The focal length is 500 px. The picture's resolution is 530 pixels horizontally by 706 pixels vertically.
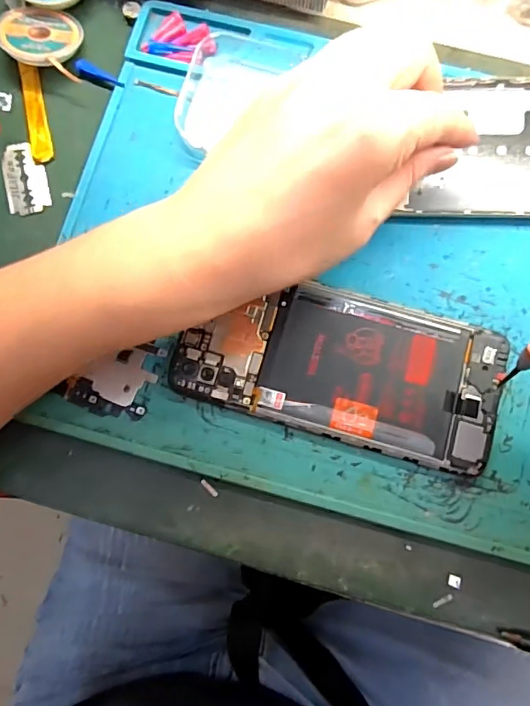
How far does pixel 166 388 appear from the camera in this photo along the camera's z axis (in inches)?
9.83

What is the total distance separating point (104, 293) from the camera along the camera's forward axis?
0.182 m

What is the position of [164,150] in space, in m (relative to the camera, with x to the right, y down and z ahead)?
(-0.056, -0.112, 0.277)

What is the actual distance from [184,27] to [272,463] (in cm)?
24.8

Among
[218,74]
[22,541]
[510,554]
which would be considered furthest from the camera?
[22,541]

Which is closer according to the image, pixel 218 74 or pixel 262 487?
pixel 262 487

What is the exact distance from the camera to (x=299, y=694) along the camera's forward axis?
43.8cm

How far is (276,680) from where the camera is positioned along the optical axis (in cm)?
43.8

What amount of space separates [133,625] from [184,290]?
0.381 m

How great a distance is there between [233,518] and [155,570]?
0.270m

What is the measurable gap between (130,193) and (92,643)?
394 millimetres

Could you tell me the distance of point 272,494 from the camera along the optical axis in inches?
9.54

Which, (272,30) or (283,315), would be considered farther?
(272,30)

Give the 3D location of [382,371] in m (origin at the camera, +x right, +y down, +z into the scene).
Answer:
(0.057, 0.009, 0.244)

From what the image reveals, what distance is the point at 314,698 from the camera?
446 millimetres

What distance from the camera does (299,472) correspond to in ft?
0.794

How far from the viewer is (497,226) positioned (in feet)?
0.867

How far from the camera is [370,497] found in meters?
0.240

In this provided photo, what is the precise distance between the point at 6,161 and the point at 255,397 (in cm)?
19.0

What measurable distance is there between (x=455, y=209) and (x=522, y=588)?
0.620 ft

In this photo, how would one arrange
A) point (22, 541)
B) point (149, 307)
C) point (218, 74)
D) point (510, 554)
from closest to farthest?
1. point (149, 307)
2. point (510, 554)
3. point (218, 74)
4. point (22, 541)

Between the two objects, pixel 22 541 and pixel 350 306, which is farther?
pixel 22 541

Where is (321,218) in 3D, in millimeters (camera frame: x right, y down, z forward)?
(21, -50, 187)
